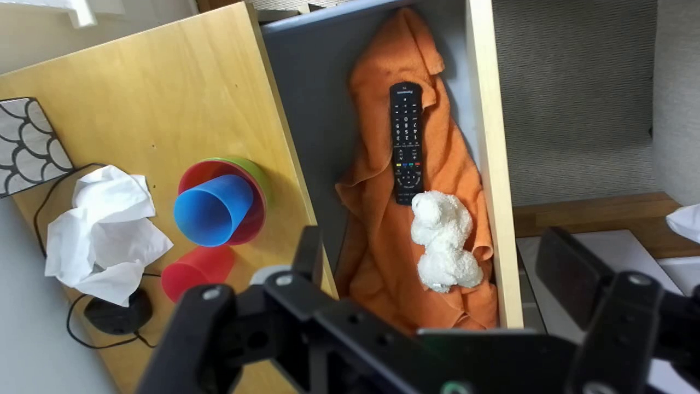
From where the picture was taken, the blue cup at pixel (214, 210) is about 0.525 m away.
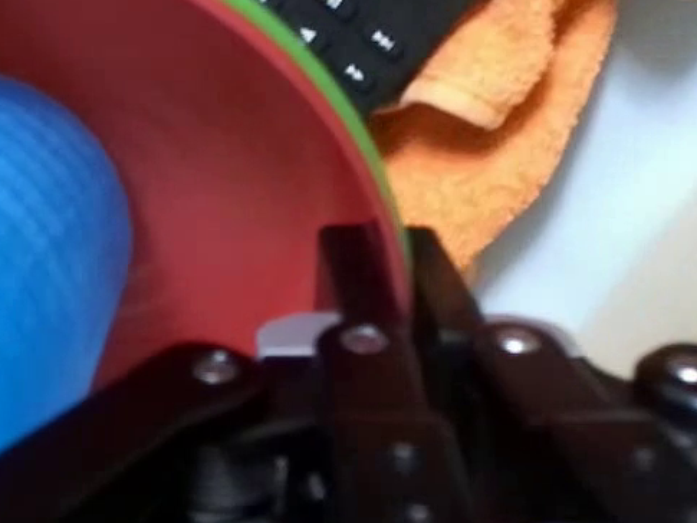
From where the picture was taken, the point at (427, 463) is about 0.100 m away.
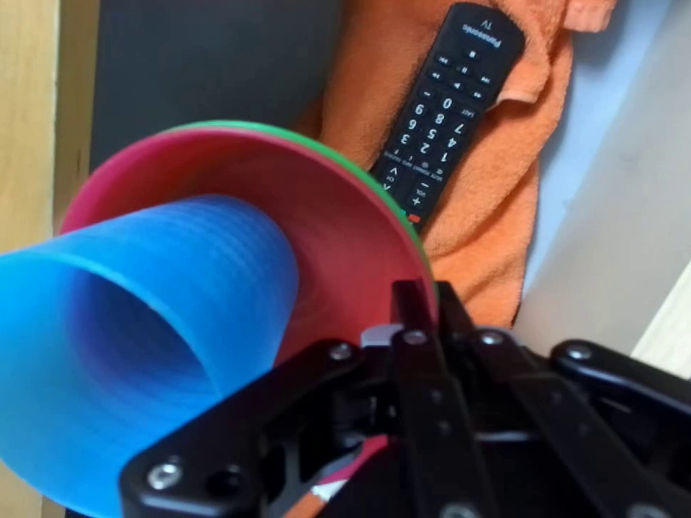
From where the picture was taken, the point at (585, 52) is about 0.355 m away.
